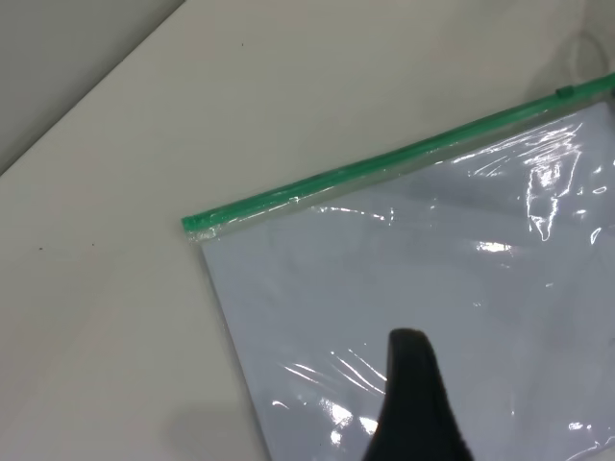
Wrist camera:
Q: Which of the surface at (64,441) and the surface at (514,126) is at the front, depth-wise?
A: surface at (64,441)
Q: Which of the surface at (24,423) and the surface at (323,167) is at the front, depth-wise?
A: surface at (24,423)
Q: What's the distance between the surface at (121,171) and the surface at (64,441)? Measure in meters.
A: 0.181
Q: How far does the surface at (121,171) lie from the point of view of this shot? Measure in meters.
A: 0.418
